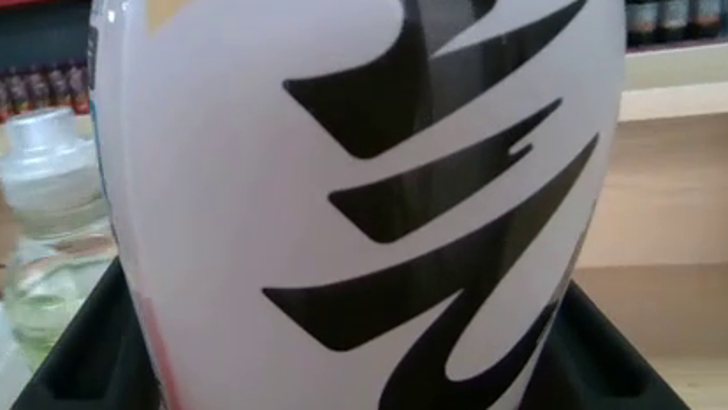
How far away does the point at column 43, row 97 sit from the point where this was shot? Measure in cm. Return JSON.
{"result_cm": 181.1}
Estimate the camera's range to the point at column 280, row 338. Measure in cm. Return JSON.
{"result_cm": 6.4}
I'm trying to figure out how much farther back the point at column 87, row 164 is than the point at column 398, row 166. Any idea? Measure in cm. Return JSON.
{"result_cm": 14.1}
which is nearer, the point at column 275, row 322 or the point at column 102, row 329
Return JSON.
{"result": "point at column 275, row 322"}
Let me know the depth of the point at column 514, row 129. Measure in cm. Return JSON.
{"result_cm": 6.1}
